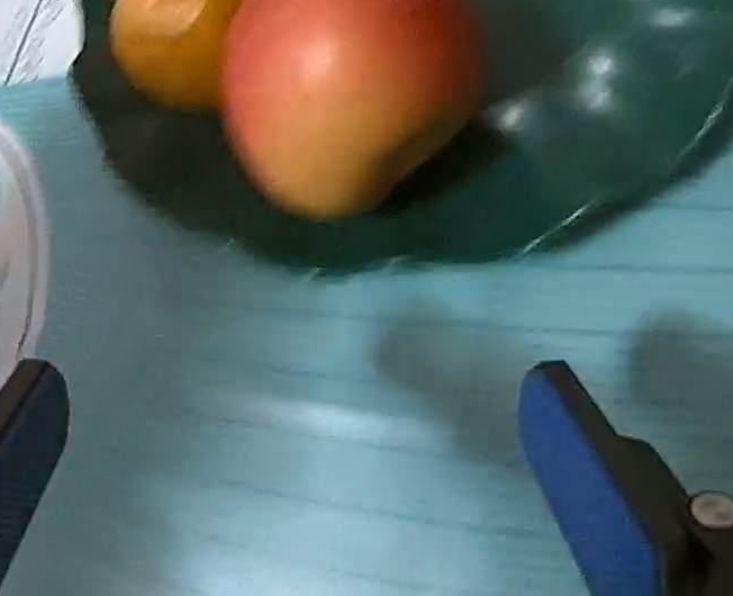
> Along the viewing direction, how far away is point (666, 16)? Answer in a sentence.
Point (666, 16) has a depth from the camera of 17.0 cm.
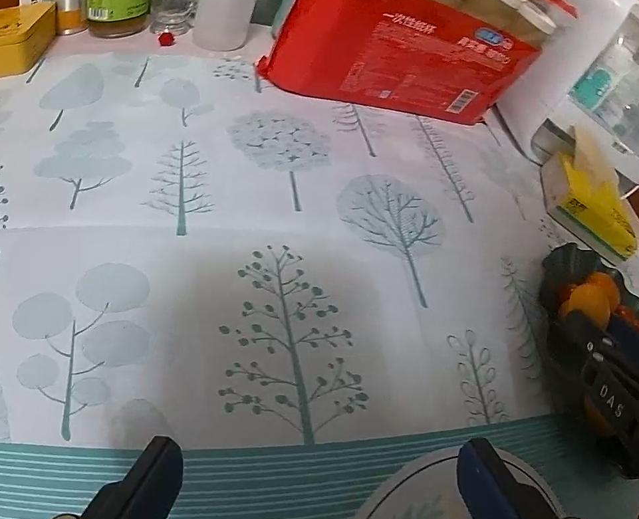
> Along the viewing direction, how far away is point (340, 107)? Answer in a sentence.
Point (340, 107) has a depth from the camera of 39.9 cm.
